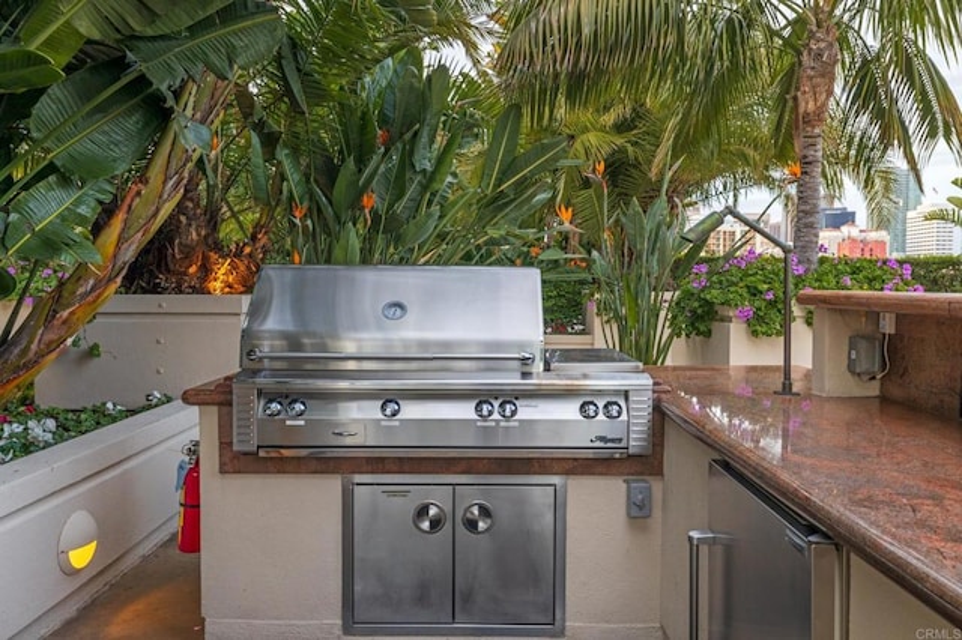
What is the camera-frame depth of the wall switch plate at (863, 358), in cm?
250.6
